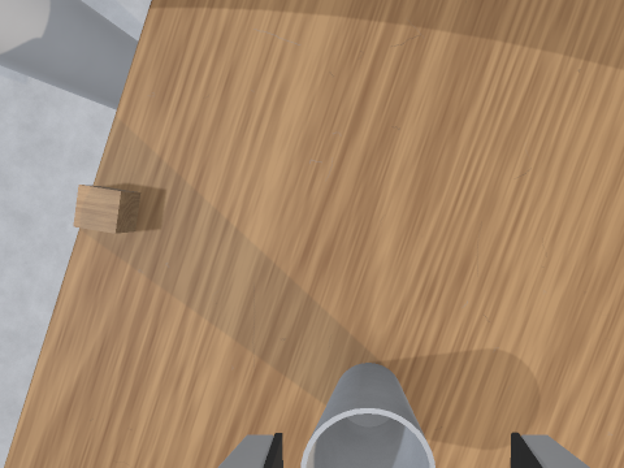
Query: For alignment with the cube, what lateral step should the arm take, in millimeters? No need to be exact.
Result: Looks like 184mm to the left.
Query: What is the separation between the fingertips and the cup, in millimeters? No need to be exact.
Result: Something like 271mm.
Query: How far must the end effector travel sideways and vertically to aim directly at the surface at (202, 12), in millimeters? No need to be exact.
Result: Go 124mm to the left and 203mm up.
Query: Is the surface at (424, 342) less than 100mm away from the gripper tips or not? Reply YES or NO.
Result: NO.
